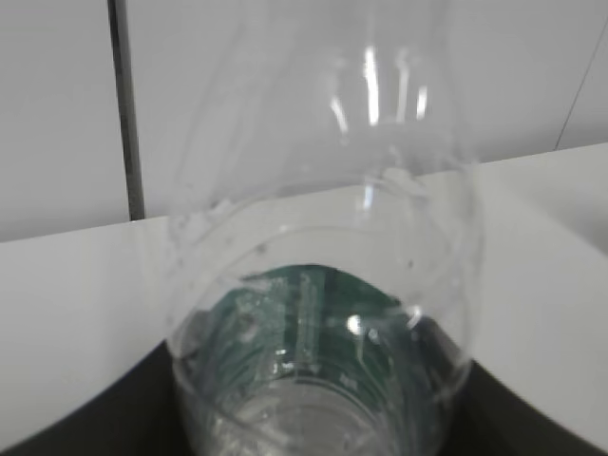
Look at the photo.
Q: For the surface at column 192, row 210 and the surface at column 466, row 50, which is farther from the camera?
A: The surface at column 466, row 50
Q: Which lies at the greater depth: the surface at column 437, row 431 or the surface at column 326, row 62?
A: The surface at column 326, row 62
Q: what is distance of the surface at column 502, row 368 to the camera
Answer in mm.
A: 213 mm
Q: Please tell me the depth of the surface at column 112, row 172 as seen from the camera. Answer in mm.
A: 267 mm
